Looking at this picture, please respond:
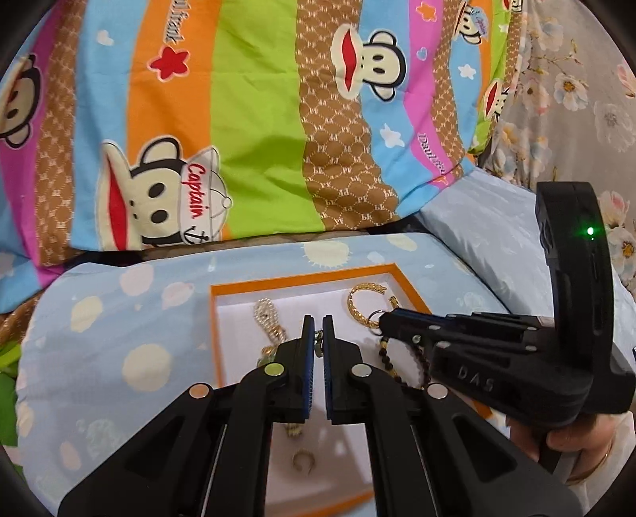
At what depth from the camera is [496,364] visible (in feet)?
0.253

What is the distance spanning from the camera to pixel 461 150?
1.841 feet

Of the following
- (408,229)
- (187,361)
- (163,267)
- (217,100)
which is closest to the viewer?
(187,361)

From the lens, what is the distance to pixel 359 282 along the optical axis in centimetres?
27.6

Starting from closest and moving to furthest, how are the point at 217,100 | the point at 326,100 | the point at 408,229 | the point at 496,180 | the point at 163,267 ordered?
the point at 163,267 → the point at 217,100 → the point at 326,100 → the point at 408,229 → the point at 496,180

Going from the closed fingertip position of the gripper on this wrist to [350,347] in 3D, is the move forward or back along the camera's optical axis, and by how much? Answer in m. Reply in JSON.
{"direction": "back", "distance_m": 0.036}

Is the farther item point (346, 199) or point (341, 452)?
point (346, 199)

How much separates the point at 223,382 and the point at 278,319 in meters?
0.081

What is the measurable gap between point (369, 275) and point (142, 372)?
256mm

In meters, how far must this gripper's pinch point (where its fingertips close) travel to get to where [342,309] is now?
0.127

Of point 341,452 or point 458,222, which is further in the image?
point 458,222

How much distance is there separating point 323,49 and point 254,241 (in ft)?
1.264

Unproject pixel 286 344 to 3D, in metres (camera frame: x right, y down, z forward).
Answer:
(-0.013, 0.036, 0.097)

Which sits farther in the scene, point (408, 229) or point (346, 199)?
point (408, 229)

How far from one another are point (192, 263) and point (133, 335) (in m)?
0.110

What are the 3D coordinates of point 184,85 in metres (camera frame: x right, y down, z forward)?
(-0.197, -0.256, 0.254)

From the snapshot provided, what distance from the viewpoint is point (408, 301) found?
260 mm

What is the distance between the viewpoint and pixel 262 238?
1.181 ft

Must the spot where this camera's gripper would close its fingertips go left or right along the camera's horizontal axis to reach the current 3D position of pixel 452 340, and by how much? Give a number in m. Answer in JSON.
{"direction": "right", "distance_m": 0.073}

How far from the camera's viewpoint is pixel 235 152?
0.322 meters

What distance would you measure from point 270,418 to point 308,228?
336 millimetres

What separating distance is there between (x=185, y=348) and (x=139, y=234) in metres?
0.196

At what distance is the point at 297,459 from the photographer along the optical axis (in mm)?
135

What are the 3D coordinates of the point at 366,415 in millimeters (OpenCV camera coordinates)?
(16, 51, 66)

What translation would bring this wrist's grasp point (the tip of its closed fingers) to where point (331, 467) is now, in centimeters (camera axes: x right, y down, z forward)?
(1.1, 12.1, 0.3)

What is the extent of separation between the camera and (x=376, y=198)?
0.386 meters

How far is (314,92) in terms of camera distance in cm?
35.7
